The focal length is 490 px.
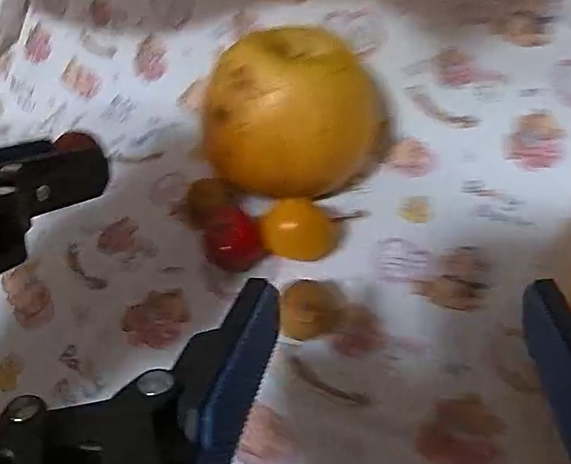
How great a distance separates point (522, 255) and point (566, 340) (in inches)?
5.28

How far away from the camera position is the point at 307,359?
18.6cm

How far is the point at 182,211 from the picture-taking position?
25.3cm

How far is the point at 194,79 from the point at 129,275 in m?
0.154

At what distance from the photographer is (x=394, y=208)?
23.6cm

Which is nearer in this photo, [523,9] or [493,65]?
[523,9]

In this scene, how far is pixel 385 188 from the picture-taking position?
0.811 ft

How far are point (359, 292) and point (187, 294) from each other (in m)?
0.076

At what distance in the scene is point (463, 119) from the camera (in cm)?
24.9

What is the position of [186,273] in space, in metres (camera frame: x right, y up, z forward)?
(-0.047, -0.020, 0.224)

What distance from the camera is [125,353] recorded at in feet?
0.645

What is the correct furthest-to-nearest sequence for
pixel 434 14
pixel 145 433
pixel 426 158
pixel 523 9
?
pixel 426 158, pixel 434 14, pixel 523 9, pixel 145 433

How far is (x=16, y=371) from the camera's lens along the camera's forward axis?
0.193 meters

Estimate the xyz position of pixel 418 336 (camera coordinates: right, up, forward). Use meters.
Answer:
(0.051, -0.043, 0.185)

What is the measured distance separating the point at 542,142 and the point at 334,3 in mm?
139

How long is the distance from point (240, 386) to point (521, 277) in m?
0.152

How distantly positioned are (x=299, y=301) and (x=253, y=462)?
0.063m

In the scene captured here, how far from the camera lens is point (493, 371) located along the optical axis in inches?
6.65

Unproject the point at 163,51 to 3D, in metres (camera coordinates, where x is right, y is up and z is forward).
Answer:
(-0.091, 0.123, 0.321)

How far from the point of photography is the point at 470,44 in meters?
0.222

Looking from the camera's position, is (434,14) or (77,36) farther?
(77,36)

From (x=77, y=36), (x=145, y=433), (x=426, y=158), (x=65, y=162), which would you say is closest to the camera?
(x=145, y=433)

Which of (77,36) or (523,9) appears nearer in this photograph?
(523,9)
